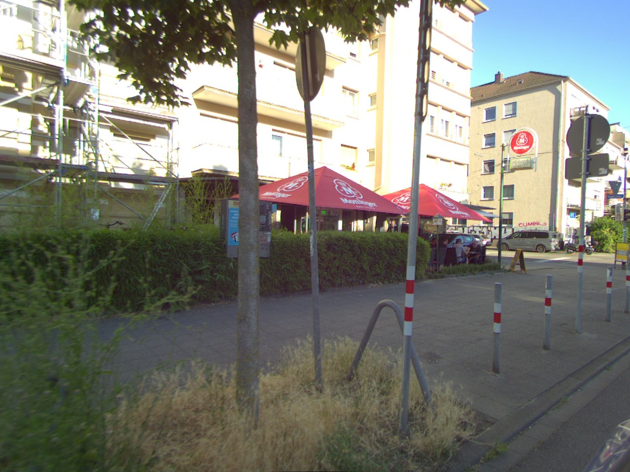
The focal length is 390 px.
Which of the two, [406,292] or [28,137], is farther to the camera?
[28,137]

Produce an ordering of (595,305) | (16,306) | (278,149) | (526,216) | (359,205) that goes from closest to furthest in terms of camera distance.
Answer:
(16,306) → (595,305) → (359,205) → (278,149) → (526,216)

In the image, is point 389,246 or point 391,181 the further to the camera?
point 391,181

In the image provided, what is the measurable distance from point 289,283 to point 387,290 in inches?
95.6

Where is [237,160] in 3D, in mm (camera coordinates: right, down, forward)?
(-2788, -2618, 14087)

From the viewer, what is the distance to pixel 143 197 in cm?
1325

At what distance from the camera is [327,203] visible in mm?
9369

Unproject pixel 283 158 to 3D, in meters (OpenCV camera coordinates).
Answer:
(-1.23, -2.94, 15.34)

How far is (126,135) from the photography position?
13.1m

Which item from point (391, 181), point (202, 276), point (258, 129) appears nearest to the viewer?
point (258, 129)

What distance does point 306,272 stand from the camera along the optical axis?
8054mm

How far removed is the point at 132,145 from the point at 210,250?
839cm

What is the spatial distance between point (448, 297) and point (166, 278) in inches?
220

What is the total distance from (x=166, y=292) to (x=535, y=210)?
4034cm

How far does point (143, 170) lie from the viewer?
529 inches

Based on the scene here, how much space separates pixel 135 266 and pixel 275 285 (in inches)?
106

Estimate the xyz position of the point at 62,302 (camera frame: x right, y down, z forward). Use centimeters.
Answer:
(-353, 89, 550)

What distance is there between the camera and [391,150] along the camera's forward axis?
1880 cm

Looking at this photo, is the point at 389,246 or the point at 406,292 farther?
the point at 389,246

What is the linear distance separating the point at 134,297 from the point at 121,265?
0.54 m

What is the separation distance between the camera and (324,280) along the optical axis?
847 centimetres

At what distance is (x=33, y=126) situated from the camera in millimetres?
11185

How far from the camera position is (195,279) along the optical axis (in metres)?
6.51
